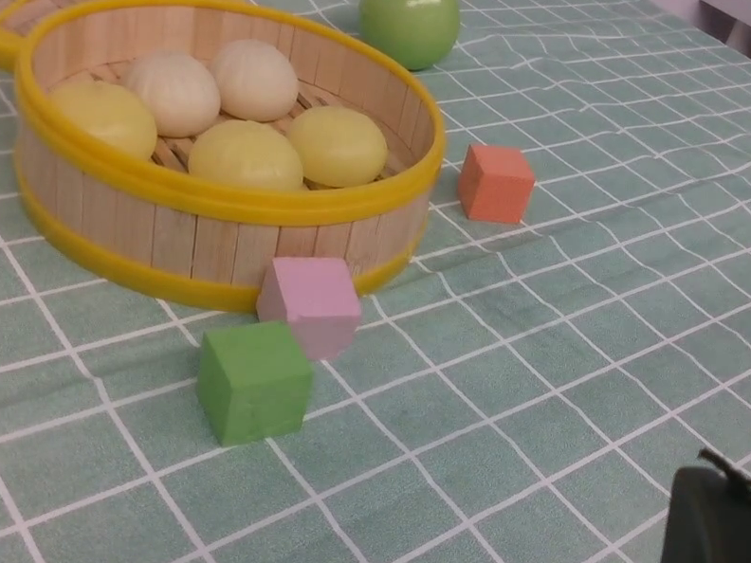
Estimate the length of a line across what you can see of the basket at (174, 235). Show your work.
Physical span ≈ 20.0 cm
Edges: (18, 137), (437, 173)
Apparent span = √((437 − 18)² + (173 − 137)²) = 421 px
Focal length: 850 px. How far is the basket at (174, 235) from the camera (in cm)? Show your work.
Depth = focal length × physical span ÷ apparent span = 850 × 20.0 ÷ 421 = 40.4 cm
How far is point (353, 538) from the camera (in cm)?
32.4
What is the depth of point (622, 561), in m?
0.348
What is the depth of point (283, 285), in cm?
37.6
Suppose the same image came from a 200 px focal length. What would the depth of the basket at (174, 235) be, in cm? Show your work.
Depth = focal length × physical span ÷ apparent span = 200 × 20.0 ÷ 421 = 9.5 cm
